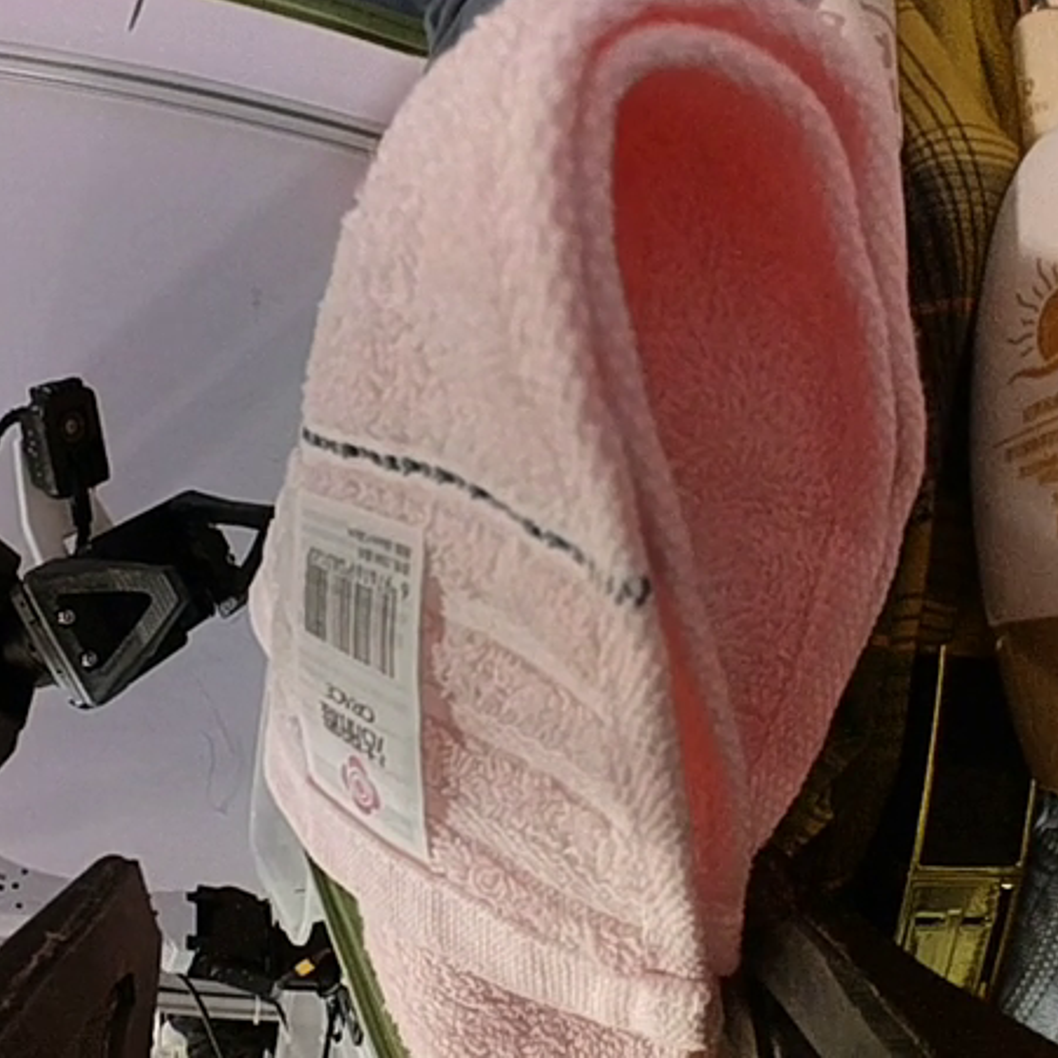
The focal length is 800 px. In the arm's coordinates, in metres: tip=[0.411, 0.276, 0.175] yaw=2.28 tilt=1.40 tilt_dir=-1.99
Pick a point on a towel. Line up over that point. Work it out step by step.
Towel: at (613, 371)
Where the gripper would land: (440, 900)
Offset right in the image ≈ 0.069 m
Offset up in the image ≈ 0.022 m
Image right, in the arm's axes = (cos(yaw), sin(yaw)) = (cos(2.28), sin(2.28)) = (-0.651, 0.759)
Image up, in the arm's axes = (-sin(yaw), cos(yaw)) = (-0.759, -0.651)
Move = offset right * image right + offset up * image up = 0.069 * (-0.651, 0.759) + 0.022 * (-0.759, -0.651) = (-0.062, 0.038) m
Target = tip + move = (0.411, 0.276) + (-0.062, 0.038) = (0.349, 0.314) m
Distance to move = sqrt((-0.062)^2 + 0.038^2) = 0.073 m
Lined up already (within 0.02 m)? 0.073 >= 0.02, so no
